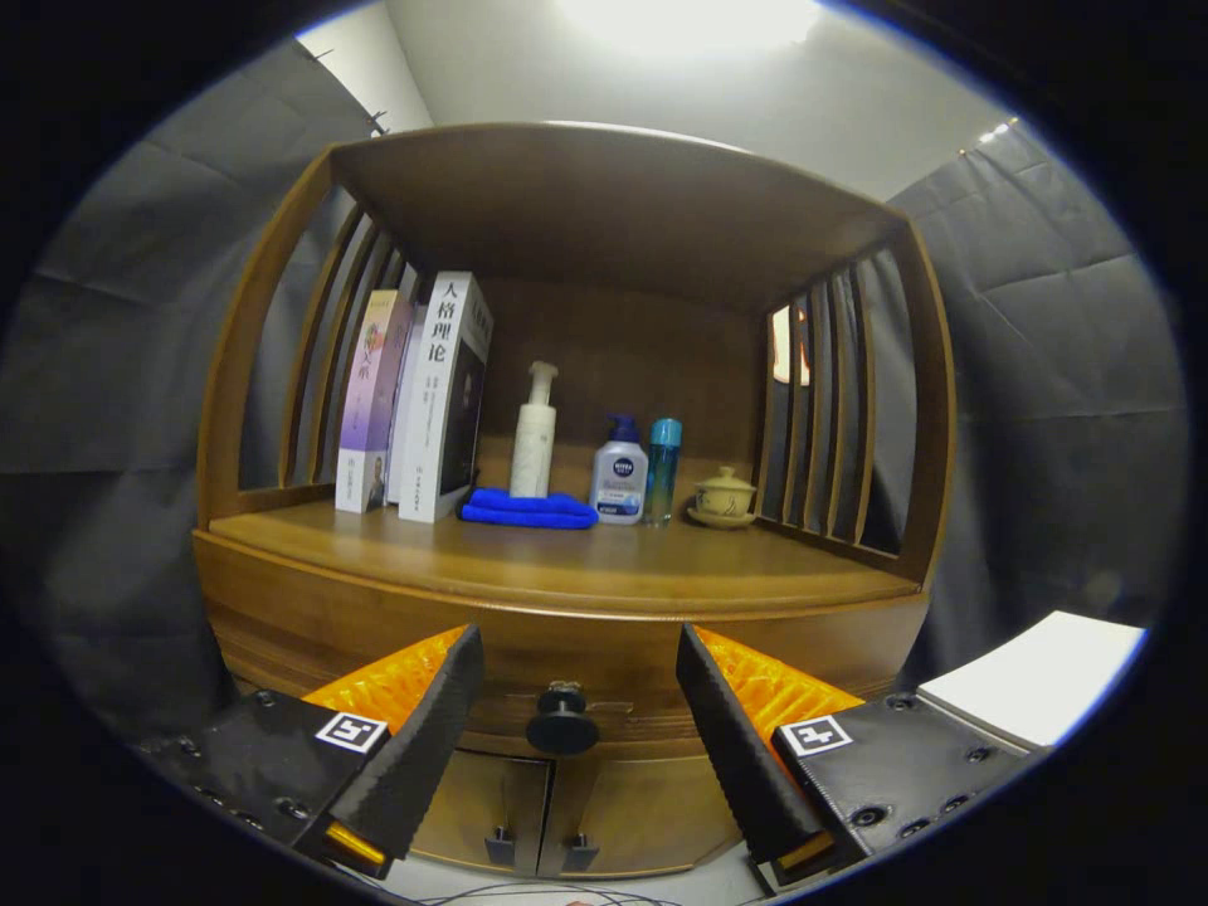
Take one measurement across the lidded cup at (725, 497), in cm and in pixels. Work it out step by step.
Actual span ≈ 7.7 cm
Edge pixels: (691, 497), (753, 497)
Span in the image = 753 − 691 = 62 px
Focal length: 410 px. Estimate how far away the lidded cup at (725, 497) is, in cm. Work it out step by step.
Depth = focal length × actual span / span in the image = 410 × 7.7 / 62 = 50.9 cm
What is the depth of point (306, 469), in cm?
33.7
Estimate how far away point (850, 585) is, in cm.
24.3
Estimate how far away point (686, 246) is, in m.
0.402
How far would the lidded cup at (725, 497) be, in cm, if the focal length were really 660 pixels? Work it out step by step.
Depth = focal length × actual span / span in the image = 660 × 7.7 / 62 = 82.0 cm
